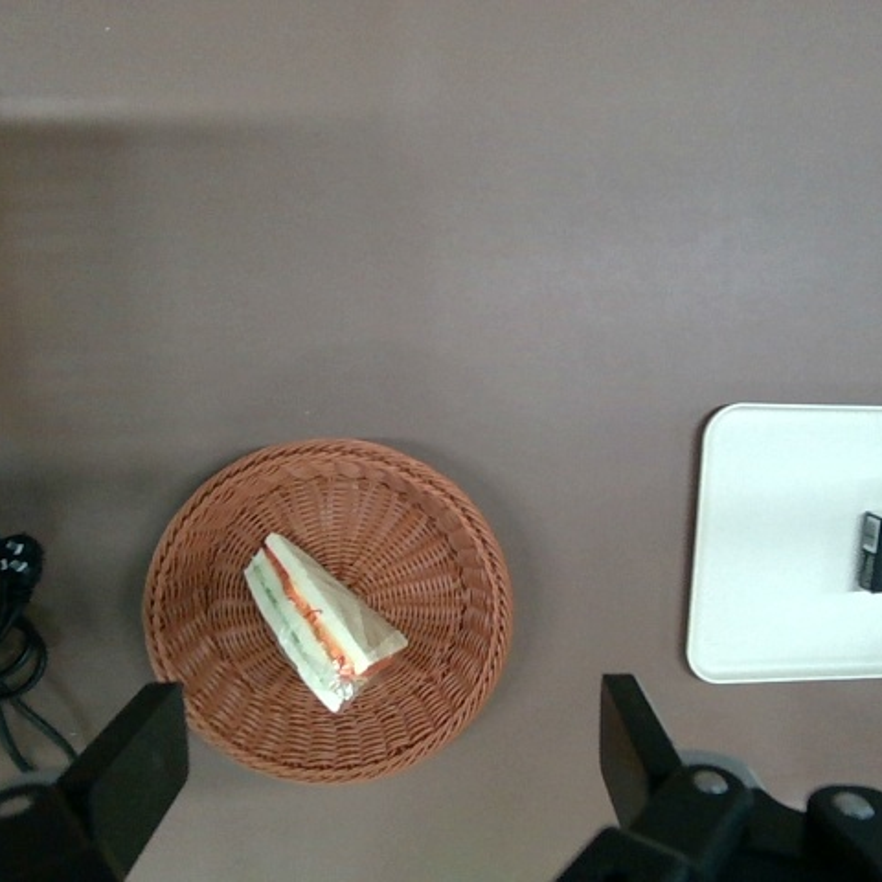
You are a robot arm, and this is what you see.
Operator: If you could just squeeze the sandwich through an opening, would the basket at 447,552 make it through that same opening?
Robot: No
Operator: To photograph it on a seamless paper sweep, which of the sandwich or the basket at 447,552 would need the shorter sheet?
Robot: The sandwich
